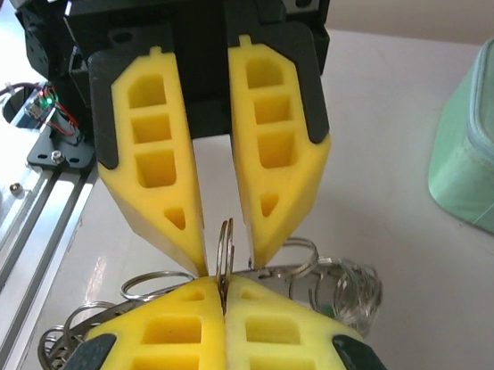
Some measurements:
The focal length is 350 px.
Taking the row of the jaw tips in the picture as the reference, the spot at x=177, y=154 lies above it.
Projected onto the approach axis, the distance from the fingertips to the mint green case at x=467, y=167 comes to 0.221 m.
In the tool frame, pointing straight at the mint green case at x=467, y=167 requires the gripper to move down.
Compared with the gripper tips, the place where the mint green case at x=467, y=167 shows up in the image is higher.
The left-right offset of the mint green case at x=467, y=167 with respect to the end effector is 0.225 m to the right.
